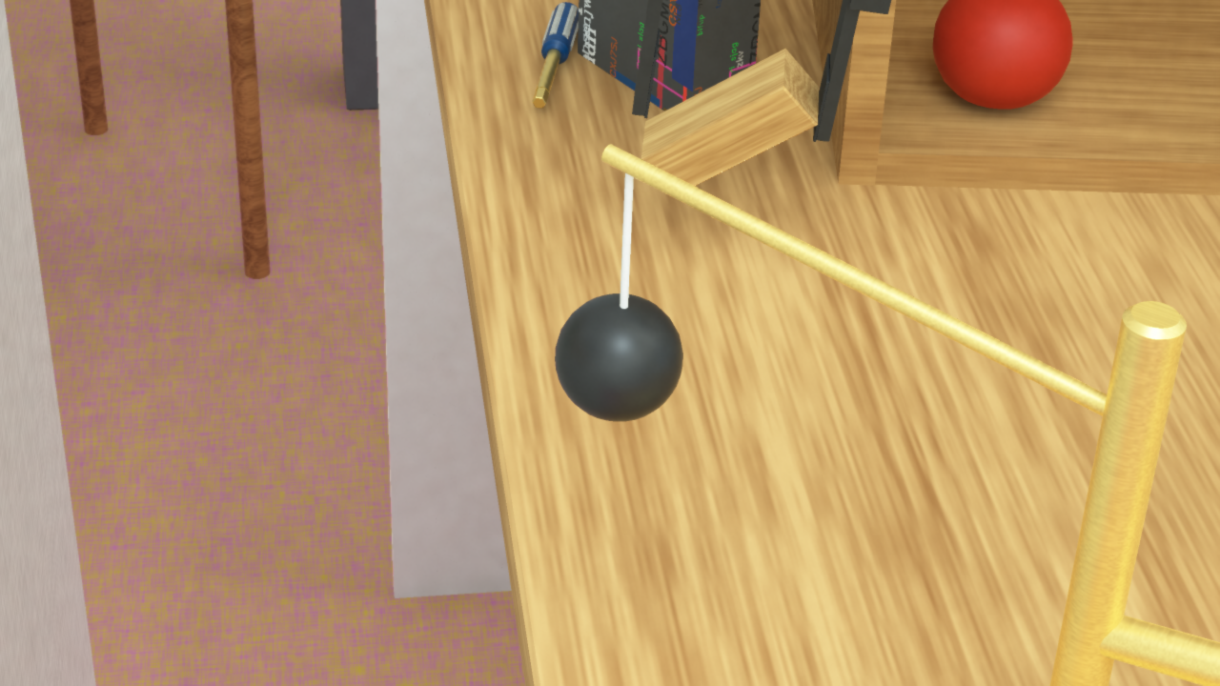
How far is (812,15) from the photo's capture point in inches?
48.28

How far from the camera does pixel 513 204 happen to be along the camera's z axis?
3.488ft

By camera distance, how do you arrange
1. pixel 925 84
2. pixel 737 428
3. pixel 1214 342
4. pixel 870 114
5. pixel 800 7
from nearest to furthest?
pixel 737 428 → pixel 1214 342 → pixel 870 114 → pixel 925 84 → pixel 800 7

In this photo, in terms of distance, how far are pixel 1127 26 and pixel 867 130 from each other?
0.201 metres

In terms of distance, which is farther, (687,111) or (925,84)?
(925,84)

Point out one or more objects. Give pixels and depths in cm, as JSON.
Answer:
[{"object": "ball", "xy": [619, 357], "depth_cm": 69.3}, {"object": "block", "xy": [733, 120], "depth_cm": 95.1}]

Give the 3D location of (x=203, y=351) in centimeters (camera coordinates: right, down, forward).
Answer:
(-42.9, 0.9, 243.0)

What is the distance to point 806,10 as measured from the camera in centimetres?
123.1

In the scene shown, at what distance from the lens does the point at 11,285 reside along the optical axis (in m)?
1.336

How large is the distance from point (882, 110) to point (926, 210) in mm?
51

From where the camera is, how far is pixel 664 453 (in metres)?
0.915

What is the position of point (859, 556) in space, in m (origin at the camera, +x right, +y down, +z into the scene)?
(0.094, 0.081, 0.868)

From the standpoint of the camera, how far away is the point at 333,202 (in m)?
2.677

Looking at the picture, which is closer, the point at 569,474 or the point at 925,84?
the point at 569,474

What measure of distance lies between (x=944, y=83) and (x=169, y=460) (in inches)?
51.77

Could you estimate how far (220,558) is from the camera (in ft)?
7.091

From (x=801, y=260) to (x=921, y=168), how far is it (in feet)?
1.461

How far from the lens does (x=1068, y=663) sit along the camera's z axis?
26.00 inches
